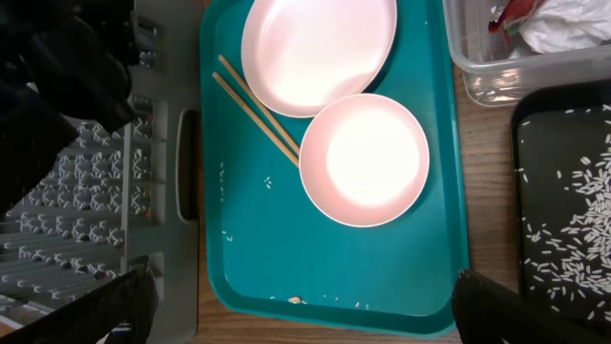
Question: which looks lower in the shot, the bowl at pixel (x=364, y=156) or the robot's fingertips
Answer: In the shot, the robot's fingertips appear lower than the bowl at pixel (x=364, y=156).

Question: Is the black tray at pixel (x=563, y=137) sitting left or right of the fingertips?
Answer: Right!

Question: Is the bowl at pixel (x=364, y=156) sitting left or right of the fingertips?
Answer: Right!

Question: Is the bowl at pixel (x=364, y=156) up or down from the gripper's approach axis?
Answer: You'd move down.

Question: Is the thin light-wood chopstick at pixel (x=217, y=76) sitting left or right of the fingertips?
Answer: Left!

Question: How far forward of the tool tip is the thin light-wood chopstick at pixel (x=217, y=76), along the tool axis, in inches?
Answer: Still 14.2 in.

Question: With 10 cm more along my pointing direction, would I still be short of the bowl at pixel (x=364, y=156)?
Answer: Yes

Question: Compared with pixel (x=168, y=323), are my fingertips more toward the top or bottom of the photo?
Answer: The fingertips are closer to the top edge than pixel (x=168, y=323).

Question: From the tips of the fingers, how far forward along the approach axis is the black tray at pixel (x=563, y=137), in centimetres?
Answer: I'd say 16.8 cm.

